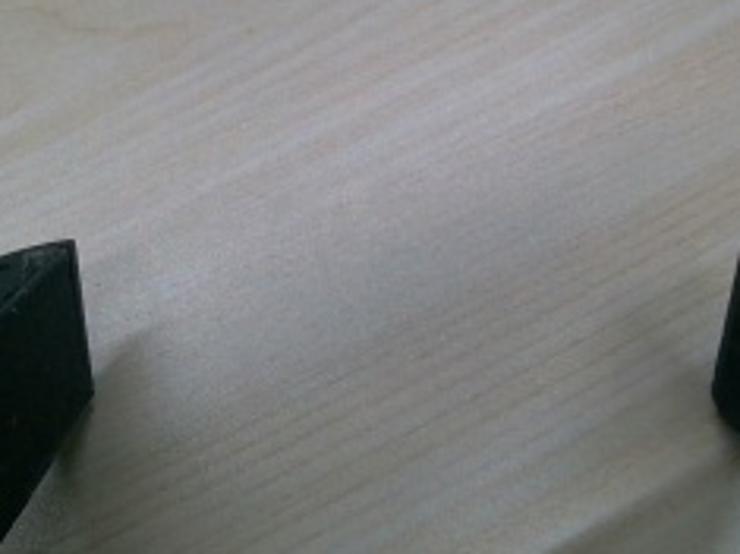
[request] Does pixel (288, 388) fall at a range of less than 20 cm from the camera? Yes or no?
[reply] Yes
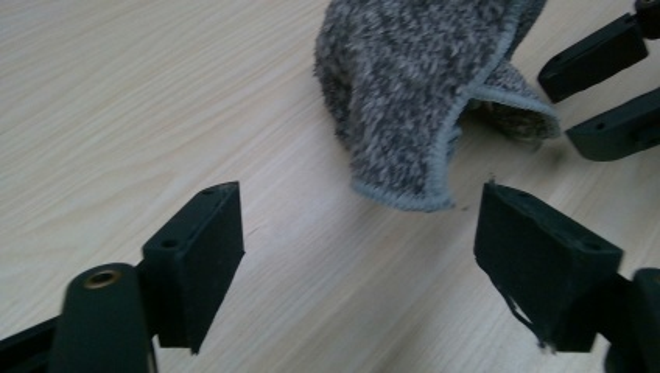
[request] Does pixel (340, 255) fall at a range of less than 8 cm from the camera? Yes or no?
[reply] No
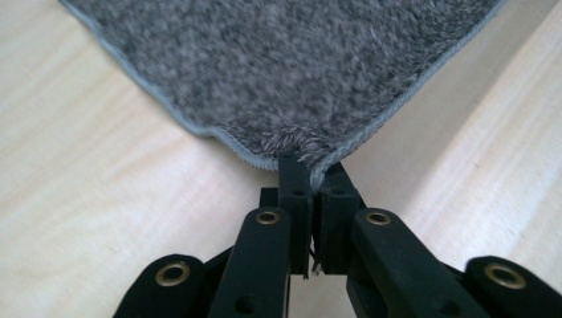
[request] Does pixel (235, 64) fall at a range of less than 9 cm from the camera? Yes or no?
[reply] No
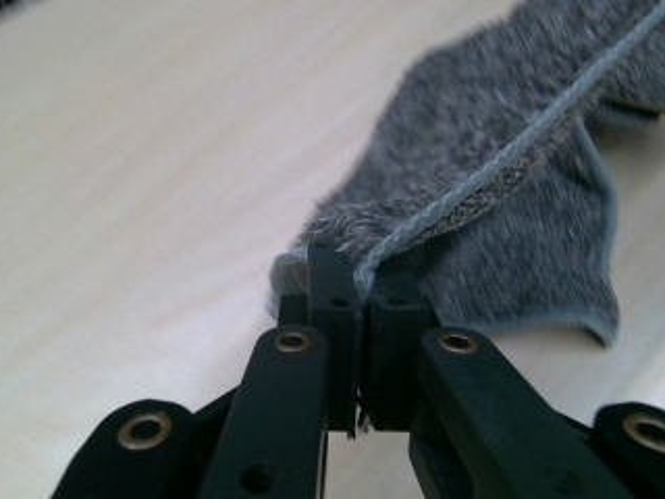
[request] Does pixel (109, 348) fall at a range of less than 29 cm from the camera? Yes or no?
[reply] Yes
